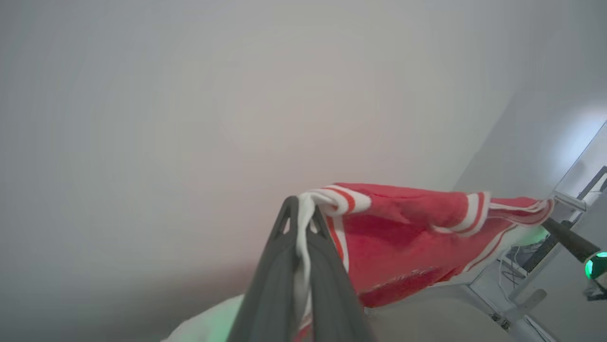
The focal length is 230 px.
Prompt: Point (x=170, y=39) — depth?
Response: Somewhere near 213 mm.

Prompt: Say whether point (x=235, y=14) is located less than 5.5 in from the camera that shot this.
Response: no

